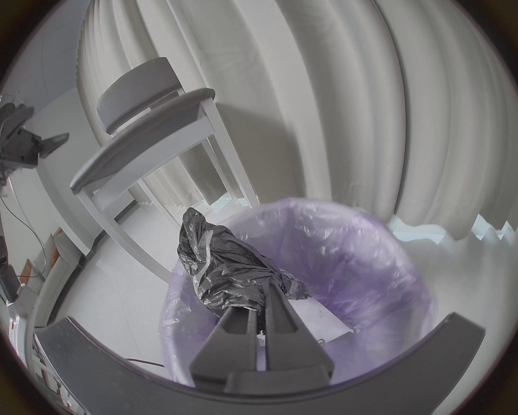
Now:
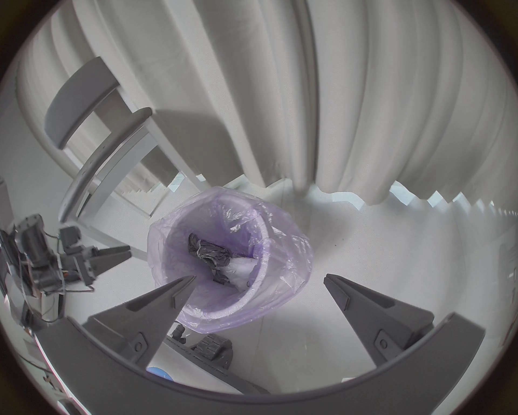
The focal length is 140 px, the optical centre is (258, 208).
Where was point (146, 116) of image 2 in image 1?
[207, 96]
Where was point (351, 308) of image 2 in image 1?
on the gripper
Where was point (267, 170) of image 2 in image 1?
[339, 193]
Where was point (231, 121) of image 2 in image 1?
[305, 123]
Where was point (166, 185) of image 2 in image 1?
[209, 203]
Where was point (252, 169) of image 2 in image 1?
[322, 189]
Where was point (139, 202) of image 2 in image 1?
[177, 216]
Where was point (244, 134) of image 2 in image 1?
[322, 138]
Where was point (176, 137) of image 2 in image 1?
[235, 140]
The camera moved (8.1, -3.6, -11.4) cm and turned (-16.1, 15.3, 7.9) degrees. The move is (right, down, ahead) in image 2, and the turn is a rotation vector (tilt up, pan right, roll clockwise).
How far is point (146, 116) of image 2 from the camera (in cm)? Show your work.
Match in image 1: (207, 96)
Lens distortion: too large to triangulate
Depth by eye ≈ 22.9 cm
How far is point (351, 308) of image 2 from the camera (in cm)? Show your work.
Match in image 1: it moves with the camera, so can't triangulate
Depth by eye ≈ 6.1 cm
